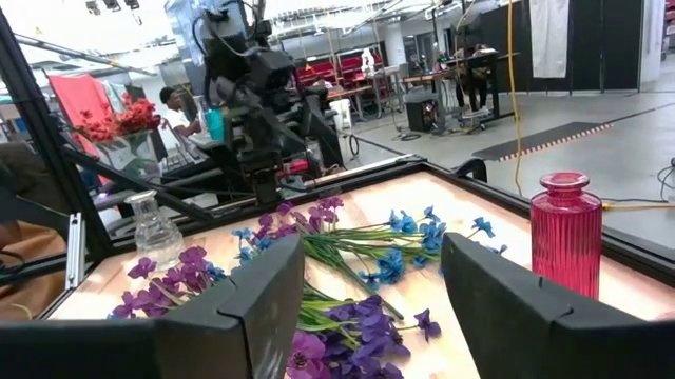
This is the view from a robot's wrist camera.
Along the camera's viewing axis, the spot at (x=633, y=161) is 305 cm out.
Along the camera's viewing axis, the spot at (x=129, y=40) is 439 cm out.
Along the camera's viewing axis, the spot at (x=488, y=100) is 552 cm out.
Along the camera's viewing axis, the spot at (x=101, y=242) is 71 cm out.
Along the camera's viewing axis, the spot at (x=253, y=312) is 6 cm out.
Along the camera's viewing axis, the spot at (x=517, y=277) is 7 cm out.
